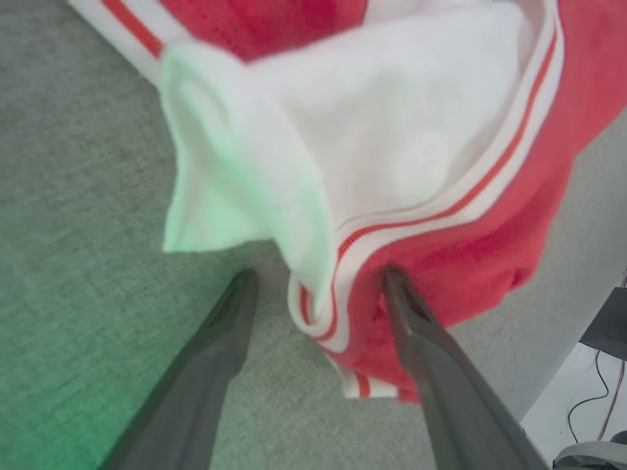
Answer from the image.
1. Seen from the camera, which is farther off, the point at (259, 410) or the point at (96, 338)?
the point at (259, 410)
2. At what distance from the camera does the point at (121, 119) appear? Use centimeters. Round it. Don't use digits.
seven centimetres
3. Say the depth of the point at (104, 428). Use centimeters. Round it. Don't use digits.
eight centimetres
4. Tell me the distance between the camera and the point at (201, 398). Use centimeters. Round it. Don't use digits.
seven centimetres
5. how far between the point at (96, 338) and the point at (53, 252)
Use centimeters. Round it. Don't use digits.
two centimetres
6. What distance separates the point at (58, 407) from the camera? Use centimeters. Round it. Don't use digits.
eight centimetres
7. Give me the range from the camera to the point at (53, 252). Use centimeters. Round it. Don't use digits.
seven centimetres
